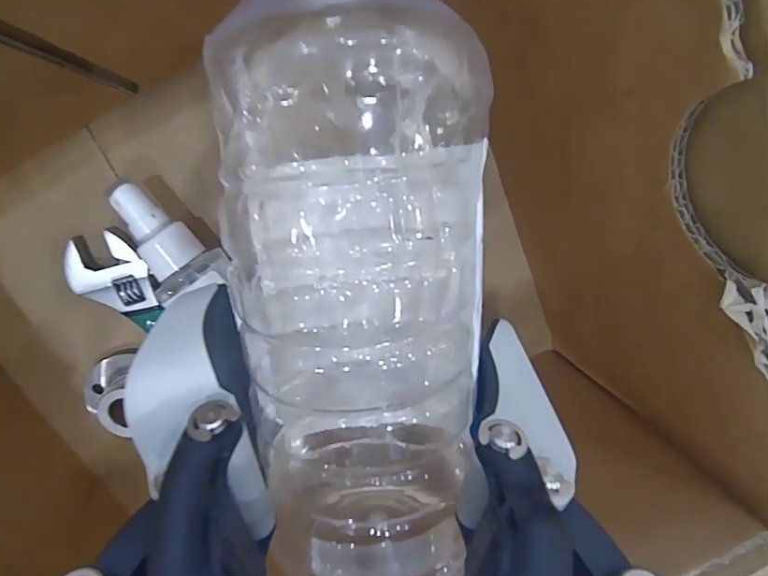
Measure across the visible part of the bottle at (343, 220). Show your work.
Physical size: about 6.0 cm
Opposite edges: (220, 232), (481, 207)
Size in pixels = sqrt((481 - 220)^2 + (232 - 207)^2) = 262 px
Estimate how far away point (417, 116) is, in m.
0.088
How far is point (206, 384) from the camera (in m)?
0.100
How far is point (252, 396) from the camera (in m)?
0.108
